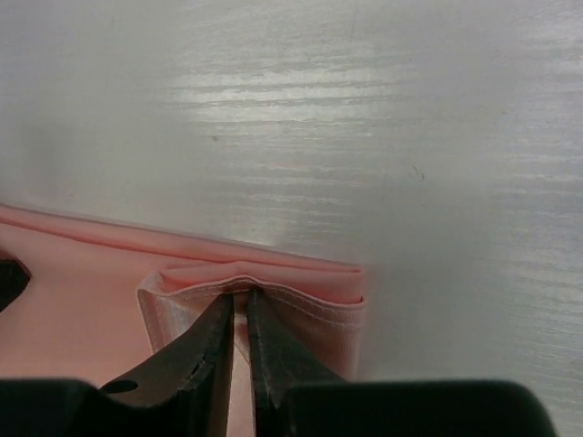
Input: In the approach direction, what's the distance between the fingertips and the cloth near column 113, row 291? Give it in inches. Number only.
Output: 0.6
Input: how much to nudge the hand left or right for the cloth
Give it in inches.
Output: 2.0 left
